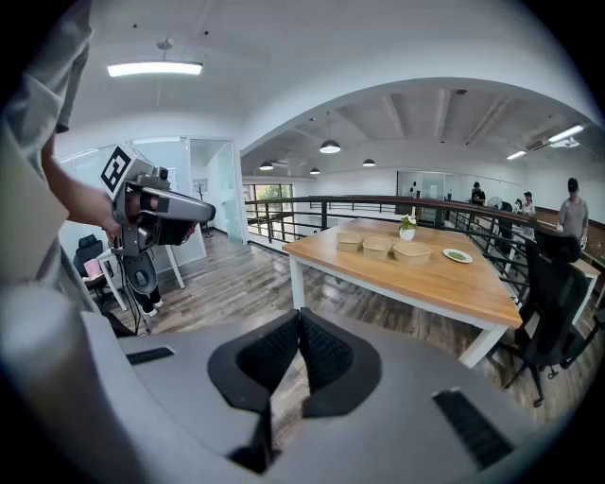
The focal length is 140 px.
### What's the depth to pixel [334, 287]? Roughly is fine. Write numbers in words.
One hundred fifty-eight centimetres.

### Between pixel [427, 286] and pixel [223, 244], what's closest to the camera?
Pixel [427, 286].

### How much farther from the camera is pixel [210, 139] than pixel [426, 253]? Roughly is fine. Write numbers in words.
One hundred seventy-three centimetres.

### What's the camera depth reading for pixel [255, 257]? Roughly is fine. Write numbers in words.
Two hundred fifty-one centimetres.

